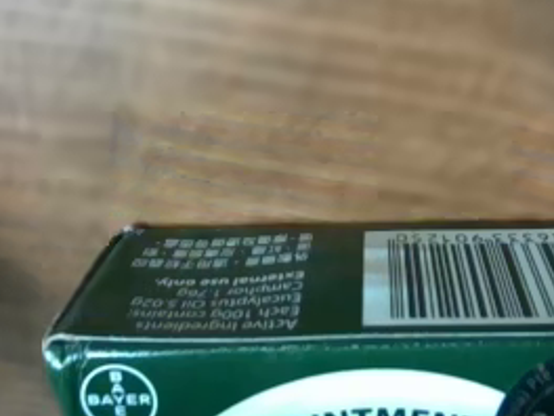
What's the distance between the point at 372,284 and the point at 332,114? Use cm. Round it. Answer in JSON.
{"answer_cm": 2}
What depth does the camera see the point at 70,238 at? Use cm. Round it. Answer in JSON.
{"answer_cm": 10}
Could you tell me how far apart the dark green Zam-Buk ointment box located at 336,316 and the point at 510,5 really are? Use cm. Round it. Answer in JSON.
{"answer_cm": 4}
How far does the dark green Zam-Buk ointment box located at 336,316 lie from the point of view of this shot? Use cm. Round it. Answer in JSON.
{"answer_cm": 7}
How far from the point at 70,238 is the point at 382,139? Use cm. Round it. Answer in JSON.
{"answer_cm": 4}
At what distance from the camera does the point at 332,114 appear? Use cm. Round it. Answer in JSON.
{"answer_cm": 8}
